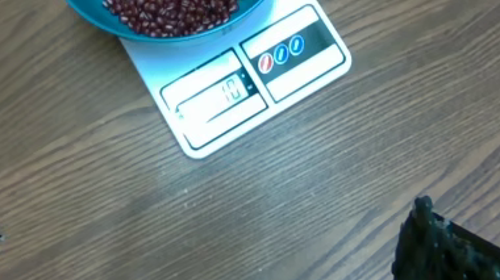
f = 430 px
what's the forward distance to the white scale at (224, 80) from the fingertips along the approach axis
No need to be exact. roughly 0.23 metres
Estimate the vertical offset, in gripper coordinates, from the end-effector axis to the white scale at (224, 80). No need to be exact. 0.08 metres down
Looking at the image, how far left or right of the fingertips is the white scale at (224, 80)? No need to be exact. 0.02 metres right
